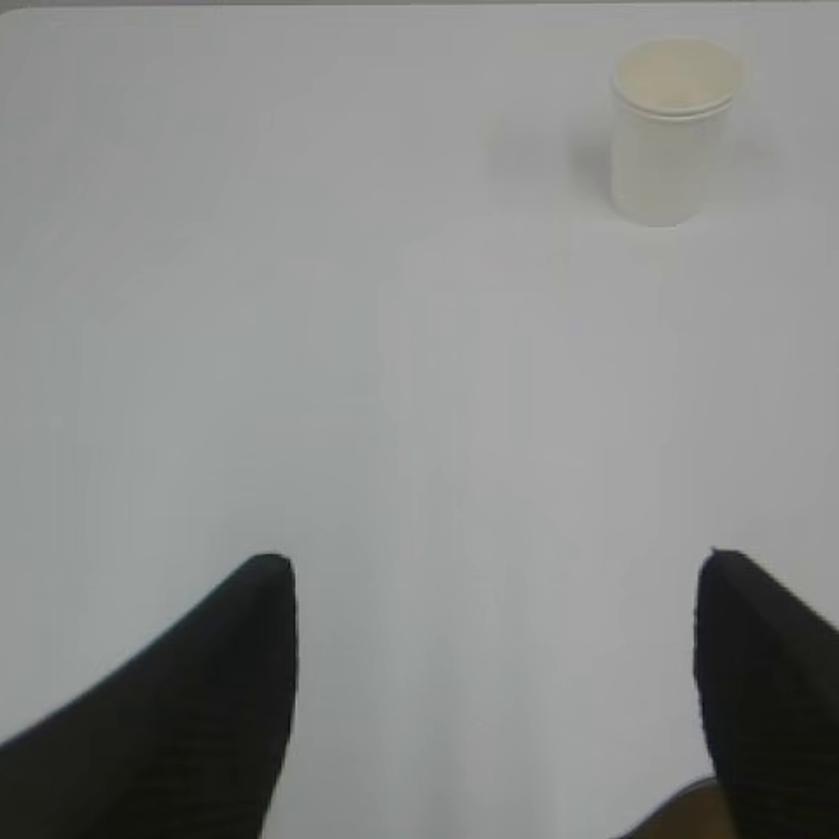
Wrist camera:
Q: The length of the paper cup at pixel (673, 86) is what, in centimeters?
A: 9.9 cm
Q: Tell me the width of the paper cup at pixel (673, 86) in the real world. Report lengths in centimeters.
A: 5.6 cm
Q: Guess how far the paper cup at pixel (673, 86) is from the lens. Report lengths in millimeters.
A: 480 mm
